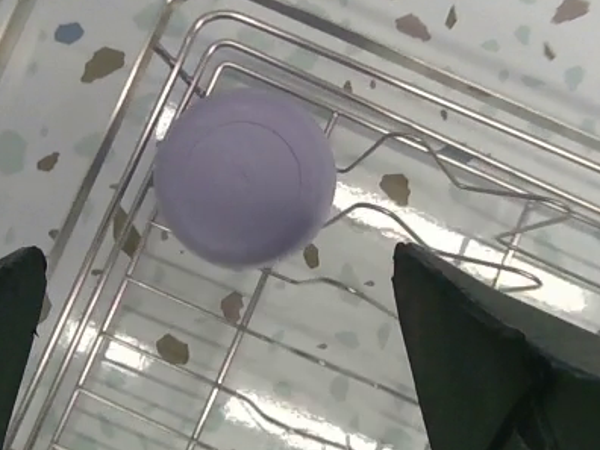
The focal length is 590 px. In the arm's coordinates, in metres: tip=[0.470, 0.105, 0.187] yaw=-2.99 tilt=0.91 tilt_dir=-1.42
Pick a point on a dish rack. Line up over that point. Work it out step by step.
Dish rack: pixel (197, 388)
Spot straight below the gripper: (223, 244)
Gap right in the image: about -0.017 m
Gap up in the image: about -0.086 m
Image right, in the arm's axes = (cos(yaw), sin(yaw)) = (cos(-2.99), sin(-2.99)) = (-0.989, -0.151)
Image up, in the arm's axes = (-sin(yaw), cos(yaw)) = (0.151, -0.989)
Move = gap right * image right + gap up * image up = -0.017 * (-0.989, -0.151) + (-0.086) * (0.151, -0.989) = (0.004, 0.088) m
Target = tip + move = (0.470, 0.105) + (0.004, 0.088) = (0.474, 0.193) m
Distance to move = sqrt(0.004^2 + 0.088^2) = 0.088 m
Already lined up (within 0.02 m)? 0.088 >= 0.02, so no
